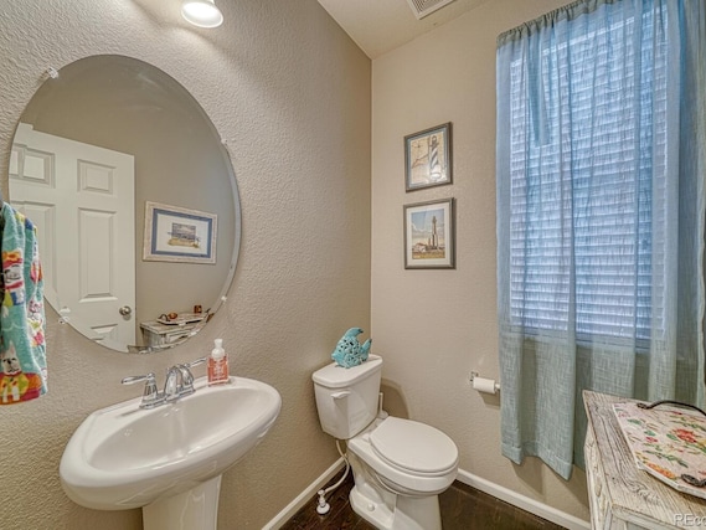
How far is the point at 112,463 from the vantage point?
77 centimetres

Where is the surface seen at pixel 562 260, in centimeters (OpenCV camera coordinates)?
(95, -2, 128)

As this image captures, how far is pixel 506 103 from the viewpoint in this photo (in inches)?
56.2

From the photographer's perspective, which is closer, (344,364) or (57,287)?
(57,287)

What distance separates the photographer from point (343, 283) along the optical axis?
1.75 meters

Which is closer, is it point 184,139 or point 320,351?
point 184,139

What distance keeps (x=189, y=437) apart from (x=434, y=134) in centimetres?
186

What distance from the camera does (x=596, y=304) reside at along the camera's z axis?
1.23 metres

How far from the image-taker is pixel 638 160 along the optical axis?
1132 millimetres

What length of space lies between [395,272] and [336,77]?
1243 mm

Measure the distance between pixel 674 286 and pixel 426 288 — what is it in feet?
3.36

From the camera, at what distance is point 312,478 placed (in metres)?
1.54

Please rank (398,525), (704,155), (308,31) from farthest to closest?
1. (308,31)
2. (398,525)
3. (704,155)

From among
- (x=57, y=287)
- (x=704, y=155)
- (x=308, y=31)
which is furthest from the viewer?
(x=308, y=31)

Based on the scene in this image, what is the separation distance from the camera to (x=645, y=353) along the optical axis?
1.15 metres

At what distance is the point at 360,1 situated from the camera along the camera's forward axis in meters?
1.55

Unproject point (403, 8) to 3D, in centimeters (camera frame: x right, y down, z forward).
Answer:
(28, -142, 157)

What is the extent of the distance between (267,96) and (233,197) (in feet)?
1.73

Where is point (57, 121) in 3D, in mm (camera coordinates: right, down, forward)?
(-823, -402, 806)

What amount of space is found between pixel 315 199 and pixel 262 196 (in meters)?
0.35

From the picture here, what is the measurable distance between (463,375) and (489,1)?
6.69 ft

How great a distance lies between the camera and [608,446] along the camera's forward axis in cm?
73

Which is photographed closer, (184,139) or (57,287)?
(57,287)
